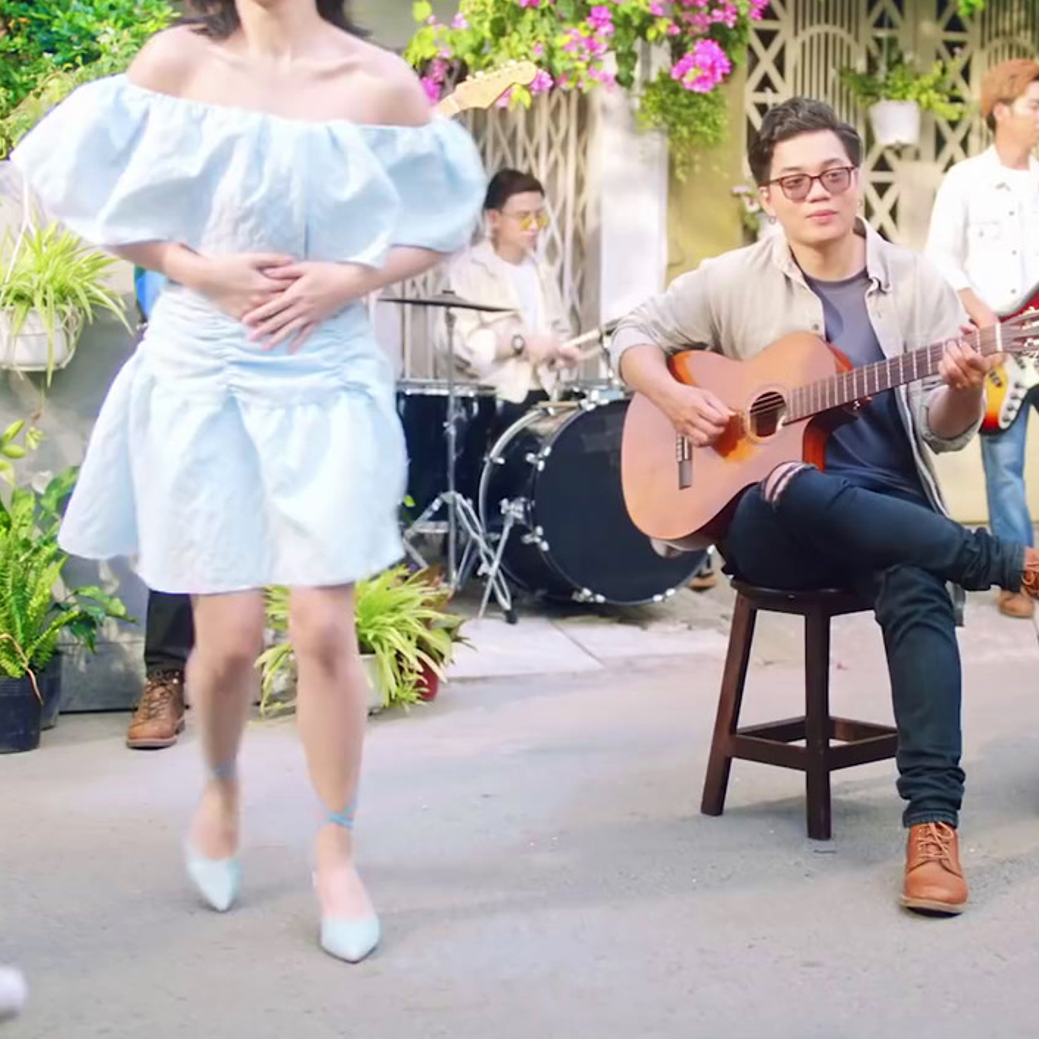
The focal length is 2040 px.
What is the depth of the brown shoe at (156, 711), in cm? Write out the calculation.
Opposite edges: (154, 673), (154, 750)
Actual size across the view ~ 20.5 cm
Size in the image = 750 - 673 = 77 px
Distance from the camera = focal length * actual size / size in the image = 2040 * 20.5 / 77 = 543.1 cm
